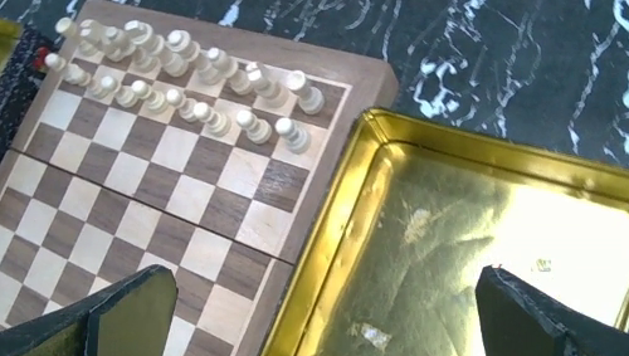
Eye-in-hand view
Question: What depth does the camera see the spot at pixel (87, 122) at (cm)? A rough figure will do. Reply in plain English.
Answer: The spot at pixel (87, 122) appears at a camera distance of 44 centimeters.

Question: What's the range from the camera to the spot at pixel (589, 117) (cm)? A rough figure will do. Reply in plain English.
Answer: Relative to the camera, the spot at pixel (589, 117) sits at a depth of 32 centimeters.

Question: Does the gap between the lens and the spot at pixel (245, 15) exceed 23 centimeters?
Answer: Yep.

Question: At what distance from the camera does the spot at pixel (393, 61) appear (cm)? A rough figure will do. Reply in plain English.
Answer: The estimated depth of the spot at pixel (393, 61) from the camera is 38 centimeters.

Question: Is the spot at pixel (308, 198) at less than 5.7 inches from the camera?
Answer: Nope.

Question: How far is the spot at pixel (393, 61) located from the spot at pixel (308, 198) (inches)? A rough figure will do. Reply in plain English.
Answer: As the crow flies, the spot at pixel (393, 61) to the spot at pixel (308, 198) is 5 inches.

